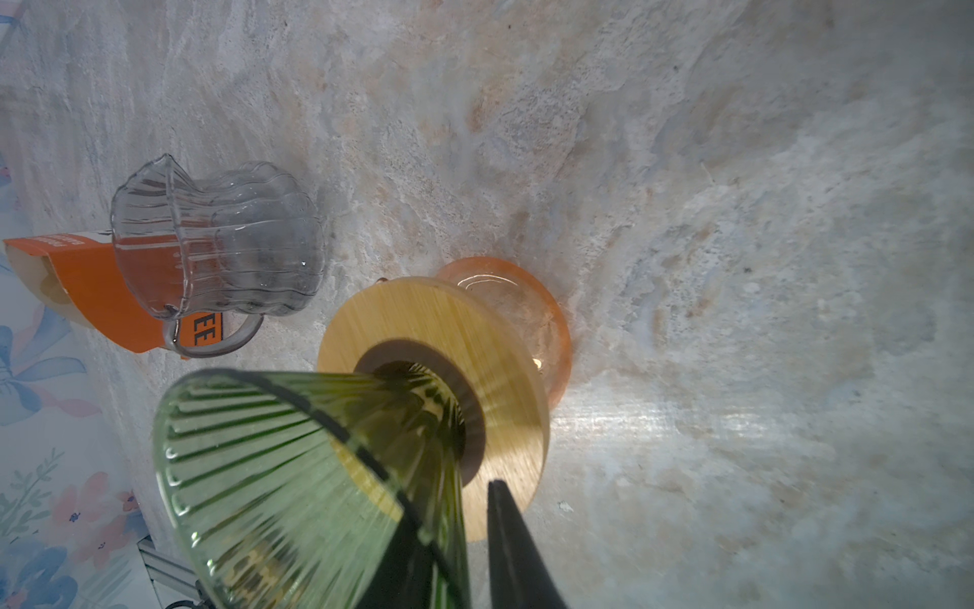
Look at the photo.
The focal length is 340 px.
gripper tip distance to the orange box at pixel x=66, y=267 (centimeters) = 30.2
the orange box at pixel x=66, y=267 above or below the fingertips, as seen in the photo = above
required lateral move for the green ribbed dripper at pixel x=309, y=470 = left
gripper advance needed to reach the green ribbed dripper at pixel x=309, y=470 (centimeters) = 1.9
